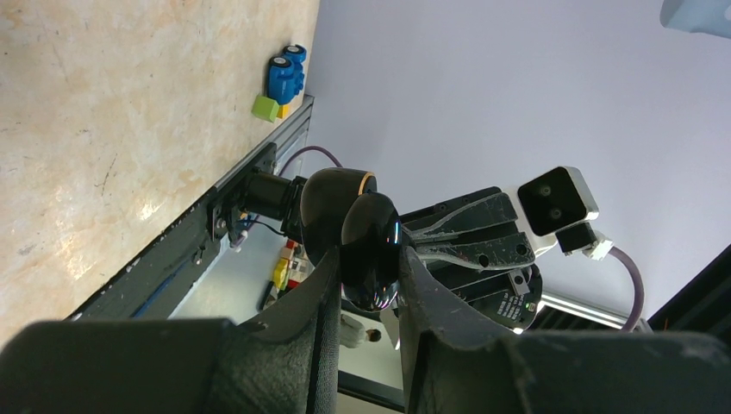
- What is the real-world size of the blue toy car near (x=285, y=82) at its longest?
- 0.087 metres
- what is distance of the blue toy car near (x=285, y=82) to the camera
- 0.497 metres
